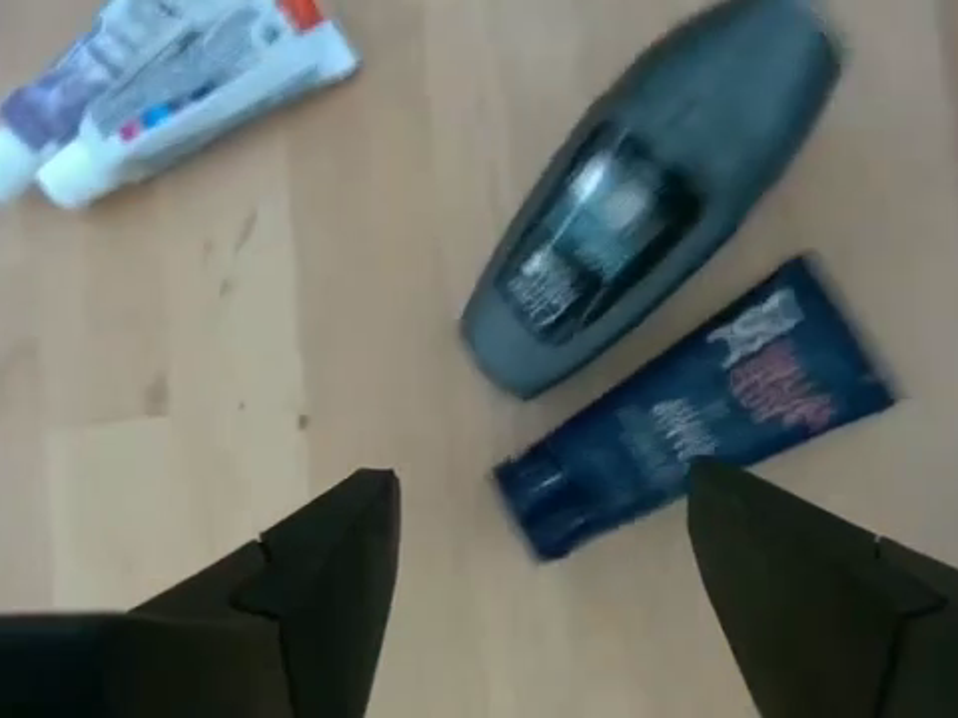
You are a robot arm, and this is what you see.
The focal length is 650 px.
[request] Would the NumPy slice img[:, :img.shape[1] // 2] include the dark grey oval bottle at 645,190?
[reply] No.
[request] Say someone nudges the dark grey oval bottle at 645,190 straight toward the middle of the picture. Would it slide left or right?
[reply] Left.
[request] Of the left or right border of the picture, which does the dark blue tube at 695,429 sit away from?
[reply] Left.
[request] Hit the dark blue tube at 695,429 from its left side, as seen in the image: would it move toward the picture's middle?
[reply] No.
